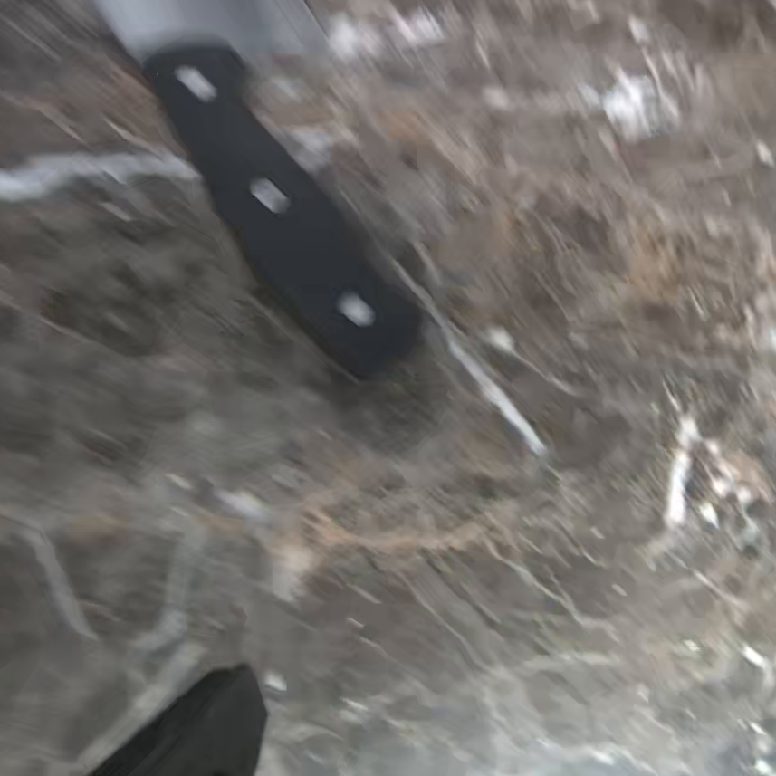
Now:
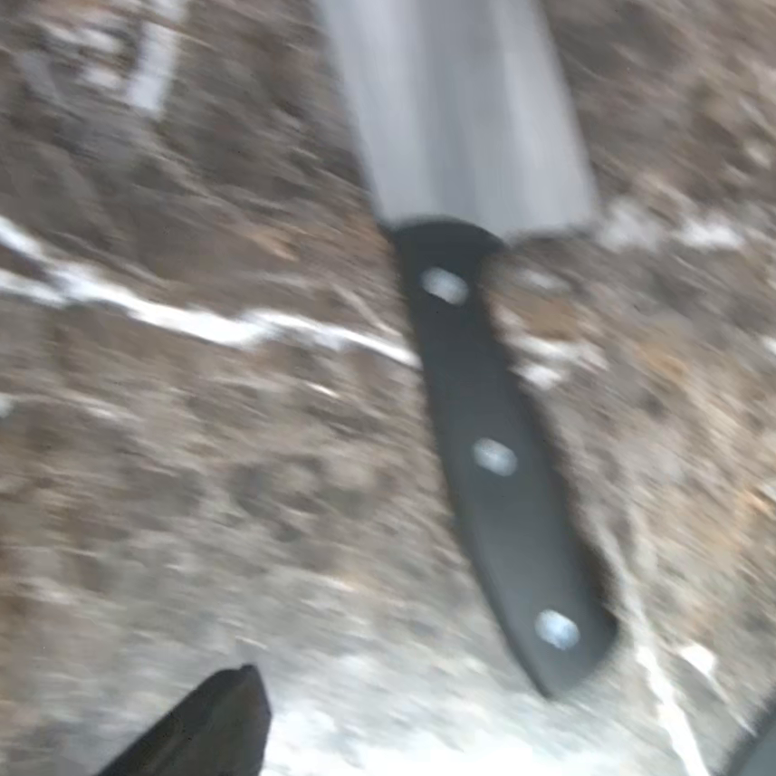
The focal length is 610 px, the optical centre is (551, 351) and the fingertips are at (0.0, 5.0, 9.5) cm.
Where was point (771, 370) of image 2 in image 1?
[494, 114]
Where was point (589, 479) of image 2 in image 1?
[373, 227]
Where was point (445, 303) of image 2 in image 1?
[203, 100]
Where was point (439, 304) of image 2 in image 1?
[197, 100]
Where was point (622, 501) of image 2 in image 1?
[404, 238]
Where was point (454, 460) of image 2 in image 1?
[239, 224]
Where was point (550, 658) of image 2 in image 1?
[356, 344]
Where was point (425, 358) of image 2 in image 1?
[201, 168]
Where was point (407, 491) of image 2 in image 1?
[215, 275]
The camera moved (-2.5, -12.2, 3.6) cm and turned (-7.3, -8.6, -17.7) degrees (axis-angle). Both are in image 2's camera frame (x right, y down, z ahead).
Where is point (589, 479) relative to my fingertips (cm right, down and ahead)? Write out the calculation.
In image 1: (373, 227)
Lens distortion: small
Corrected for the turn = (373, 227) rotated by (7.3, 8.6, 17.7) degrees = (521, 114)
Shift in y = 114 - 479 = -365 px
Pixels from centre = 114 - 351 = -237 px
Depth = (focal length * move down - pixels from centre * move ahead) / shift = (610 * (-12.2) - (-237) * 3.6) / (-365) = (-7442 - (-853.2)) / (-365) = -6588.8 / (-365) = 18.1 cm
Right of the camera ≈ 1.1 cm
Down from the camera ≈ 3.6 cm
From the fingertips = (right, down, depth) - fingertips = (1.1, 3.6, 18.1) - (0.0, 5.0, 9.5) = (1.1, -1.4, 8.6) cm
Between the fingers? no
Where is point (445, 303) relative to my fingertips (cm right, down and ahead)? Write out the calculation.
In image 1: (203, 100)
Lens distortion: small
Corrected for the turn = (203, 100) rotated by (7.3, 8.6, 17.7) degrees = (397, -60)
Shift in y = -60 - 303 = -363 px
Pixels from centre = -60 - 351 = -411 px
Depth = (focal length * move down - pixels from centre * move ahead) / shift = (610 * (-12.2) - (-411) * 3.6) / (-363) = (-7442 - (-1479.6)) / (-363) = -5962.4 / (-363) = 16.4 cm
Right of the camera = (x - centre x) * depth / focal length = (445 - 551) * 16.4 / 610 = -2.8 cm
Down from the camera = (y - centre y) * depth / focal length = (303 - 351) * 16.4 / 610 = -1.3 cm
From the fingertips = (right, down, depth) - fingertips = (-2.8, -1.3, 16.4) - (0.0, 5.0, 9.5) = (-2.8, -6.3, 6.9) cm
Between the fingers? no
